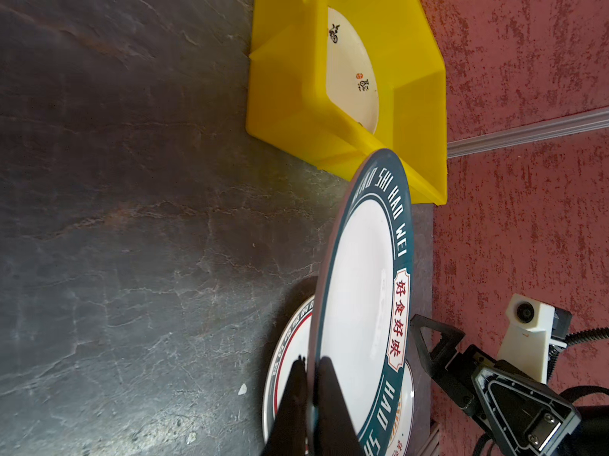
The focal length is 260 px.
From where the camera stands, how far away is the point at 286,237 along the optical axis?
0.926 ft

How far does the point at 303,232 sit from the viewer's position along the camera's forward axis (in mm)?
303

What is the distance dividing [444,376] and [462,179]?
625 mm

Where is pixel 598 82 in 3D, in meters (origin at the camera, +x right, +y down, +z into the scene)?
(0.587, -0.273, 0.493)

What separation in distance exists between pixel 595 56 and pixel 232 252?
27.01 inches

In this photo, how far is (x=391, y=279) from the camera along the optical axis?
8.25 inches

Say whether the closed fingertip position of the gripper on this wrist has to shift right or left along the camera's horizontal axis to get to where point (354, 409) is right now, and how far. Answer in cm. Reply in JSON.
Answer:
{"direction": "right", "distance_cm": 2.8}

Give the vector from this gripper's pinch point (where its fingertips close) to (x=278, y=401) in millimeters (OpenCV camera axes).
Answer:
(-29, 111, 160)

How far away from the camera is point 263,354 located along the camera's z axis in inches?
9.97

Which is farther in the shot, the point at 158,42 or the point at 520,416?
the point at 520,416

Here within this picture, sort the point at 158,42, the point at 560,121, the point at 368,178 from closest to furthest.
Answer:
1. the point at 368,178
2. the point at 158,42
3. the point at 560,121

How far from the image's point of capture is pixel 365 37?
1.266 feet

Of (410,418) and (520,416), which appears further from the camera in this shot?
(410,418)

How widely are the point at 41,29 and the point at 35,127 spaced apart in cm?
5.2

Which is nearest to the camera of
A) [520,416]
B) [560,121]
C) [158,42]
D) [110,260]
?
[110,260]

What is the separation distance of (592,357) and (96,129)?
2.916ft

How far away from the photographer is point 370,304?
187mm

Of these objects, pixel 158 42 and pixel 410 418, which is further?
pixel 410 418

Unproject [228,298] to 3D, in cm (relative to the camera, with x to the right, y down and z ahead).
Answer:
(-6.6, 5.7, 22.6)

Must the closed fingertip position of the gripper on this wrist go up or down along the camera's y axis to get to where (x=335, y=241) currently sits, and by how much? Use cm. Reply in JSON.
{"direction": "up", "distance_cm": 4.5}

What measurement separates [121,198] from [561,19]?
63.2cm

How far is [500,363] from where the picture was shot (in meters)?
0.27

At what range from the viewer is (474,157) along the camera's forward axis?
2.448 ft

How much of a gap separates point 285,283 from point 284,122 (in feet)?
0.50

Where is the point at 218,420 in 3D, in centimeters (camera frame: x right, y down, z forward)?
(-7.1, 15.0, 21.6)

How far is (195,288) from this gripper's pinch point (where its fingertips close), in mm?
141

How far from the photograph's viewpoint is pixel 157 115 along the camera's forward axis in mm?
189
